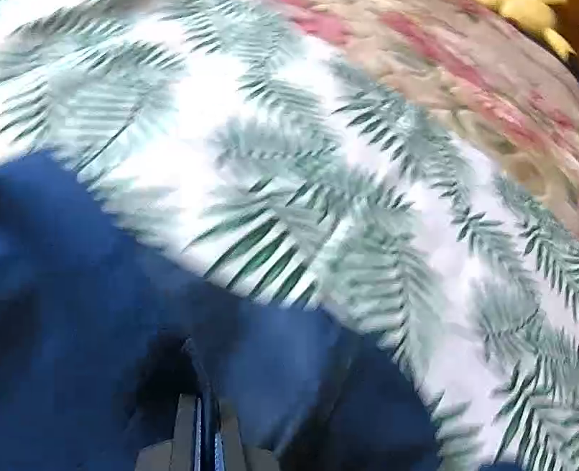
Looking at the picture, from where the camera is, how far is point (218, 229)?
23.2cm

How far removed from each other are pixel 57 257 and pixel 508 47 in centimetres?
126.6

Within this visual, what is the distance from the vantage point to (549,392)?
0.843ft

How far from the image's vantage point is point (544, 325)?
0.302m

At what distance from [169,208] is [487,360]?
0.688 feet

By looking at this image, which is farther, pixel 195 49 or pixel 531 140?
pixel 531 140

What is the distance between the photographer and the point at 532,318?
299 mm

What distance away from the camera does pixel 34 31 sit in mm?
283

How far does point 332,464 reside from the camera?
0.481 ft

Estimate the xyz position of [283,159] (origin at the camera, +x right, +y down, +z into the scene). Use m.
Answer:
(-0.003, -0.050, 0.294)

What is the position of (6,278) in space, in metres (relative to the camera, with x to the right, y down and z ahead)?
(-0.100, 0.013, 0.134)

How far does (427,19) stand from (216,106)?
2.746ft

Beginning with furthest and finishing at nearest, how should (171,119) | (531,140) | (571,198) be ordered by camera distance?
(531,140)
(571,198)
(171,119)

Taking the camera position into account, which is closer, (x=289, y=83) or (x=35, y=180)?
(x=35, y=180)

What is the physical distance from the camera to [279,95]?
0.347 m

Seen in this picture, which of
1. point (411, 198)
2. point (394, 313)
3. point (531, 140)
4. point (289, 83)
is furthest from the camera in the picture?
point (531, 140)

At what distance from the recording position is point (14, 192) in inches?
6.31

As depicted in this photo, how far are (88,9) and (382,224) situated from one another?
0.995 ft

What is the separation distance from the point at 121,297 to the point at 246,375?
0.054 meters

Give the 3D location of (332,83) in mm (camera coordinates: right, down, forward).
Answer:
(44, -143, 400)

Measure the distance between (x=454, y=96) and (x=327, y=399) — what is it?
513 millimetres

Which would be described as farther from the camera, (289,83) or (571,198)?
(571,198)

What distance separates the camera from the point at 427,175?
36.1cm
